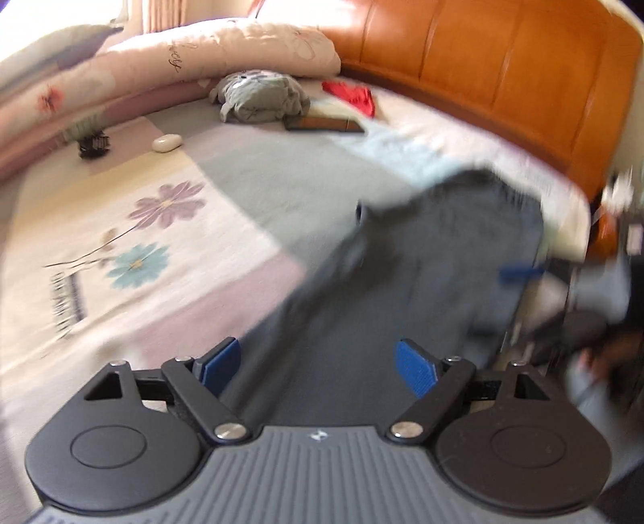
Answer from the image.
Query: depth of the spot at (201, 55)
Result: Depth: 57.1 cm.
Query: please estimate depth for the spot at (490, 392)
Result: Roughly 8.8 cm from the viewpoint.
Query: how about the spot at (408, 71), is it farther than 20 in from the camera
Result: yes
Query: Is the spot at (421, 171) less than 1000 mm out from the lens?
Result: yes
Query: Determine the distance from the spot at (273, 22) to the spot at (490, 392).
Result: I'd say 109.2 cm.
